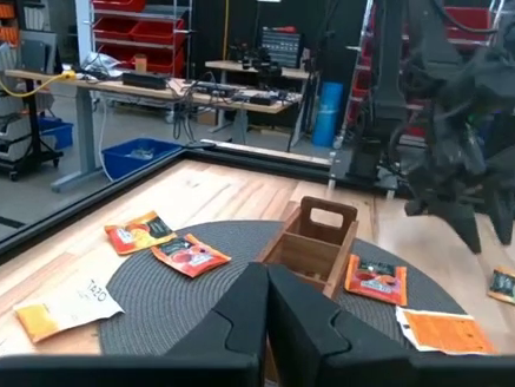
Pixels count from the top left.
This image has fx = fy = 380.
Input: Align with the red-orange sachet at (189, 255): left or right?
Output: Left.
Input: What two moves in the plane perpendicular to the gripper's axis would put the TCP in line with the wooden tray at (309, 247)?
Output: Right 6.9 cm / down 11.3 cm.
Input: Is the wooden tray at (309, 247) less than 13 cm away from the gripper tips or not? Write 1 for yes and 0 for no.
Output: 0
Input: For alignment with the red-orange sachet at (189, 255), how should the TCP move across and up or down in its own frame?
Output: Left 6.3 cm / down 14.1 cm.
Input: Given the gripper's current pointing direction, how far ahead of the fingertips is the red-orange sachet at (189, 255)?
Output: 30.9 cm.
